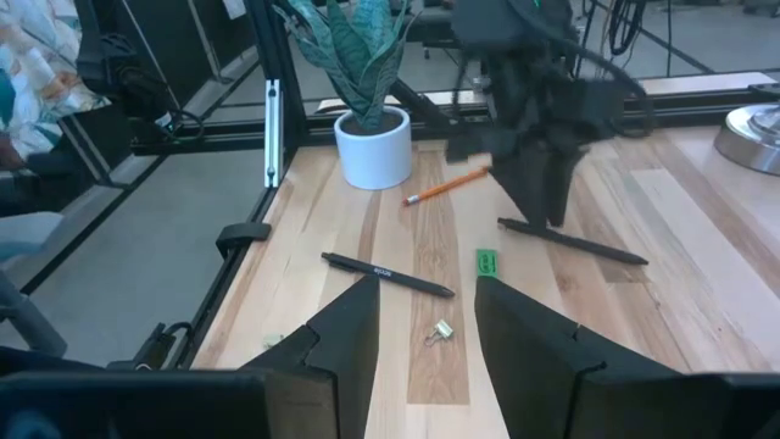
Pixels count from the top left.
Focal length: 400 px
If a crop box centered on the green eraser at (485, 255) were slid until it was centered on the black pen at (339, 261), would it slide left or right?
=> left
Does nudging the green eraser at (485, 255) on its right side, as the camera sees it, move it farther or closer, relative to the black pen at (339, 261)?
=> closer
